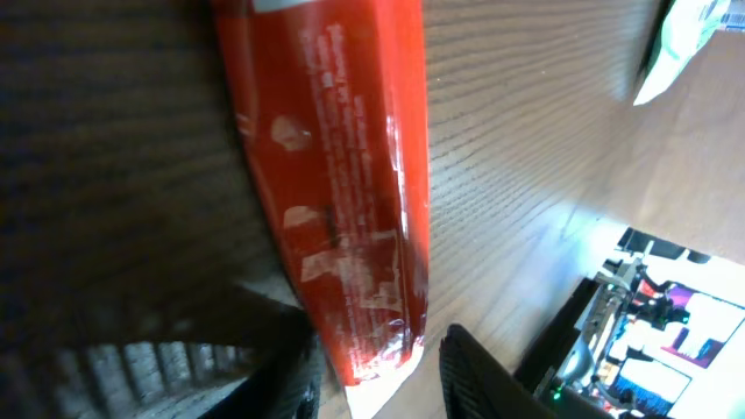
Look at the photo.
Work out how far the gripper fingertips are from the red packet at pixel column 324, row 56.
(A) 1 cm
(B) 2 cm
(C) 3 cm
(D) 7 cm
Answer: (D) 7 cm
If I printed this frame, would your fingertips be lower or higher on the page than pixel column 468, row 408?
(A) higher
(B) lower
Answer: (A) higher
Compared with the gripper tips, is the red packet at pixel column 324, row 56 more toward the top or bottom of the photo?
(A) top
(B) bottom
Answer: (A) top
